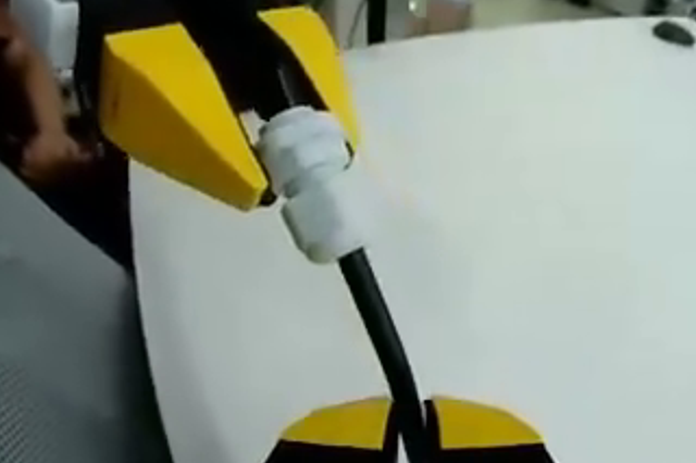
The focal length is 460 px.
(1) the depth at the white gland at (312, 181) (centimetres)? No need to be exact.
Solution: 9 centimetres.
